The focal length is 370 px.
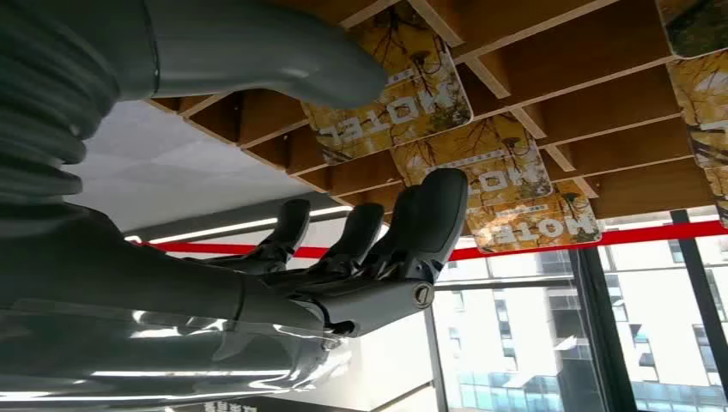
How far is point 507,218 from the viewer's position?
168mm

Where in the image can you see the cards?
[411, 94]
